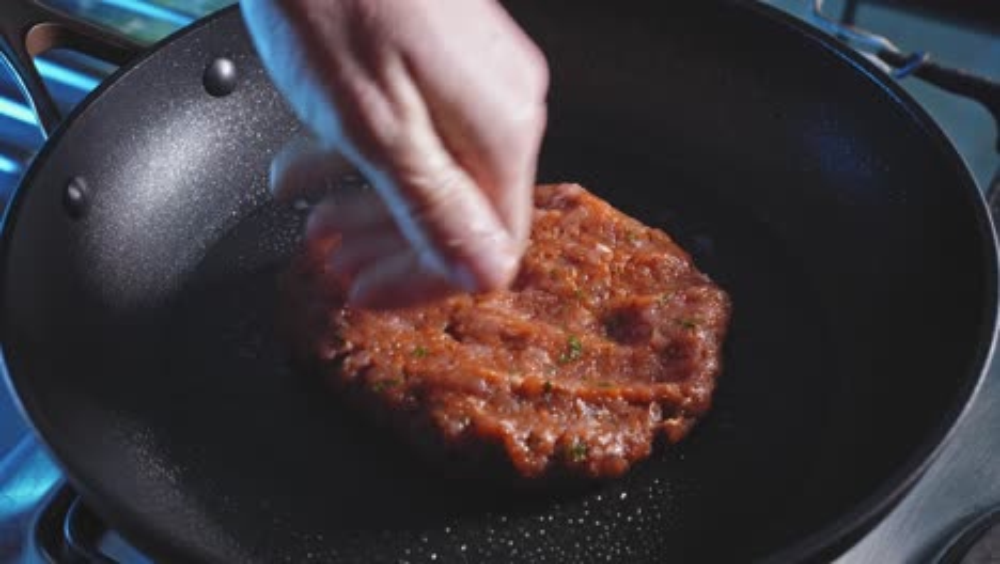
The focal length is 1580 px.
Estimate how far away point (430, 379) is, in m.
0.454
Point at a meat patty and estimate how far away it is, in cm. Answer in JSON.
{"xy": [533, 347], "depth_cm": 46.3}
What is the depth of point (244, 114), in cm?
54.8
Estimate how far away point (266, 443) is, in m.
0.461
